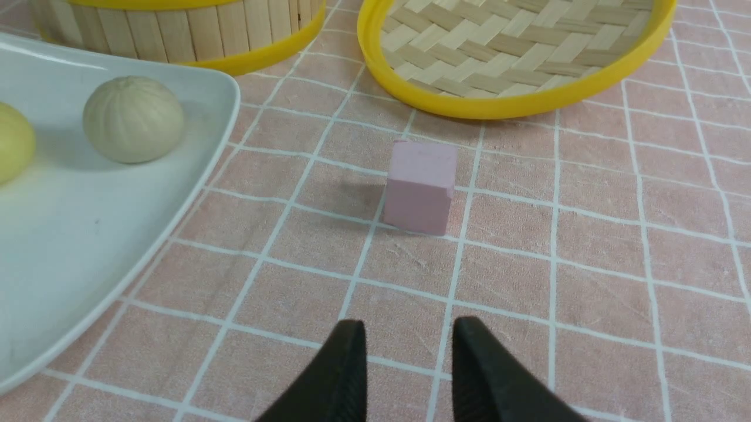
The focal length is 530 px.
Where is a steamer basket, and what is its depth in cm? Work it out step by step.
Location: (227, 36)
Edges: (43, 37), (314, 37)
Size in the image = 314 − 43 = 271 px
True size ≈ 19.1 cm
Distance = focal length × true size ÷ size in the image = 530 × 19.1 ÷ 271 = 37.4 cm
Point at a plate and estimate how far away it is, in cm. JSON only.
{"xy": [92, 210], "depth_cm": 27.8}
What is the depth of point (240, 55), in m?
0.375
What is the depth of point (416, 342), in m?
0.237
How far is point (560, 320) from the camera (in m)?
0.249
